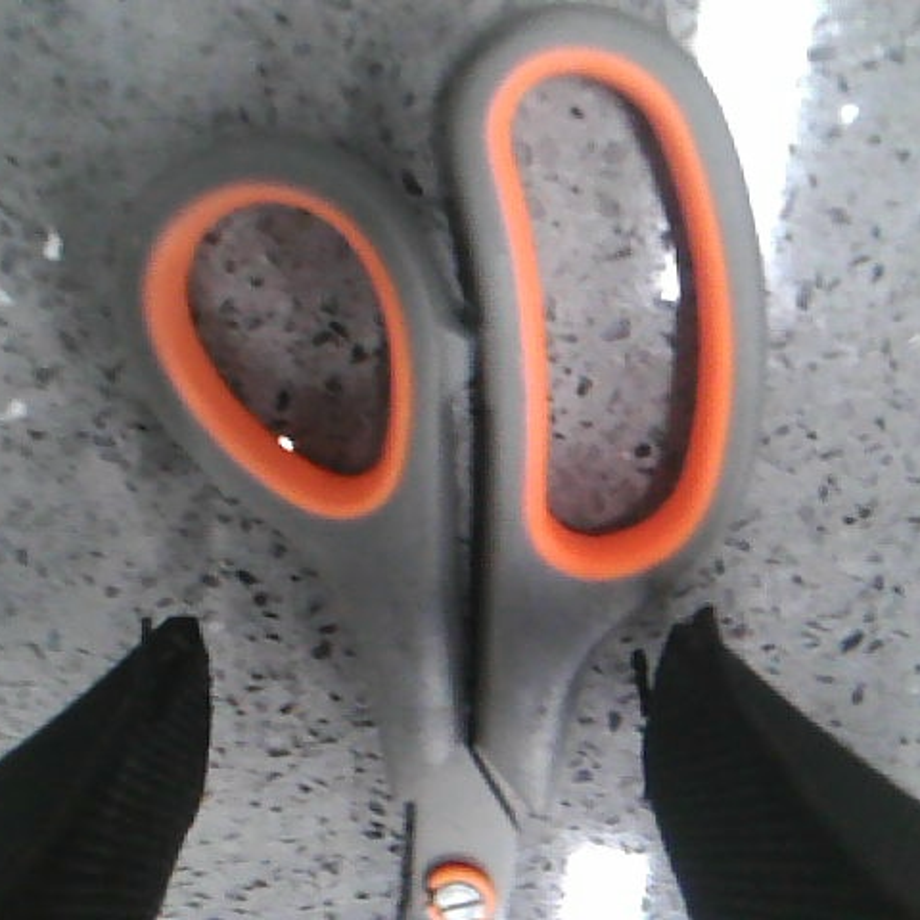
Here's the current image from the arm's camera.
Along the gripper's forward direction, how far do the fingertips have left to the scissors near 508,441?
around 1.1 cm
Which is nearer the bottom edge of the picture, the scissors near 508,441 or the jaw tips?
the jaw tips
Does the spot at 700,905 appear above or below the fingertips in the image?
below
